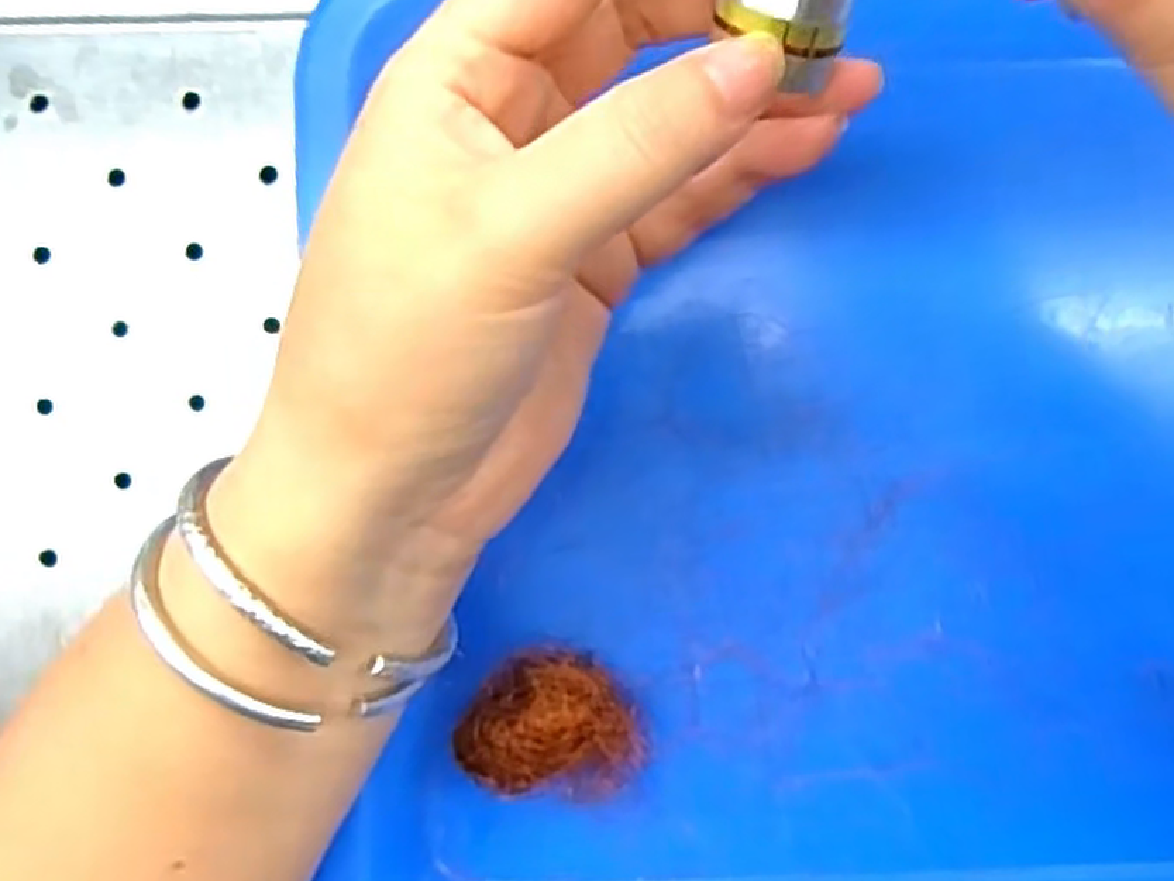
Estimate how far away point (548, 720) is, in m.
0.26
